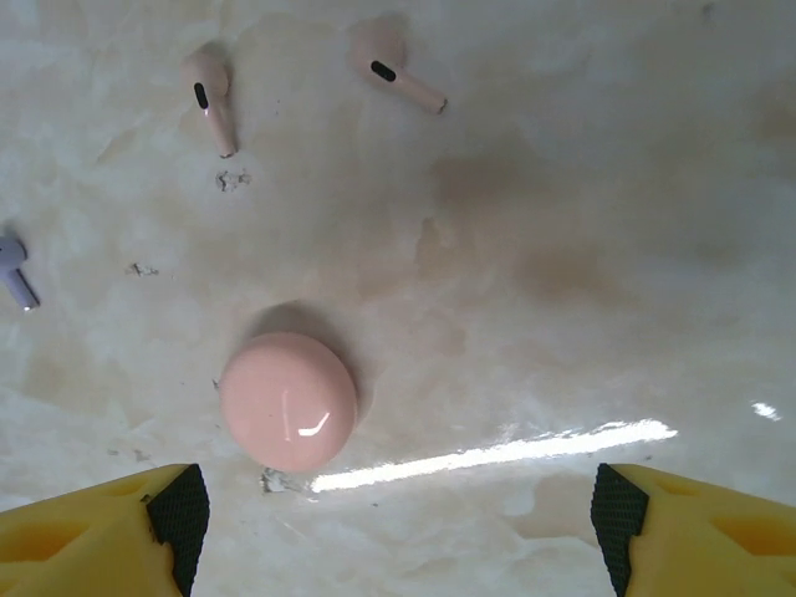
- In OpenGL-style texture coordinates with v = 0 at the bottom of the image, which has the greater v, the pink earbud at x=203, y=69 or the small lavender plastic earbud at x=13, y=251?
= the pink earbud
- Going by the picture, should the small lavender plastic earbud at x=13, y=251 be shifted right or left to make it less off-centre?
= right
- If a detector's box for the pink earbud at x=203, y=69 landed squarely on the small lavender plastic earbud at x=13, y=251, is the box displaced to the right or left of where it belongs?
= left
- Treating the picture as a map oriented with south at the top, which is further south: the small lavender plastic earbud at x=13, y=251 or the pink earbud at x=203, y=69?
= the pink earbud
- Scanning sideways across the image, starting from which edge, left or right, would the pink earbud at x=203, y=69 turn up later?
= right
